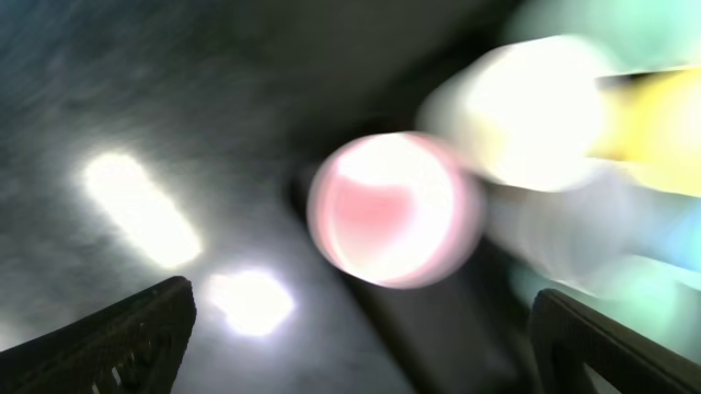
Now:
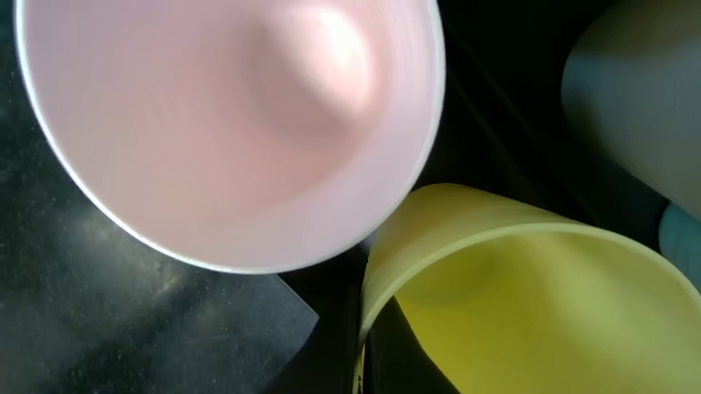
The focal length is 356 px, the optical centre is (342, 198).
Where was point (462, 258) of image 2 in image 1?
[417, 298]
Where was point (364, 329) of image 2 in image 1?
on the gripper
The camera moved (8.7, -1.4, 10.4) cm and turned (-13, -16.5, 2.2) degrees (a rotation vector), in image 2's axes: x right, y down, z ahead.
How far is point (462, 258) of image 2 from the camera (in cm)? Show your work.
Match in image 1: (417, 298)
Lens distortion: small
With the camera's turn undone = (417, 298) rotated by (13, 16.5, -2.2) degrees = (532, 215)
Parallax in x = 532 - 462 = 70 px
Pixels from centre = 532 - 342 = 190 px
Depth = (focal length * move right - pixels from centre * move ahead) / parallax = (356 * 8.7 - 190 * 10.4) / 70 = (3097.2 - 1976) / 70 = 1121.2 / 70 = 16.0 cm
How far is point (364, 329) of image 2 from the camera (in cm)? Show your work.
Match in image 1: it moves with the camera, so can't triangulate
Depth by eye: about 7.5 cm
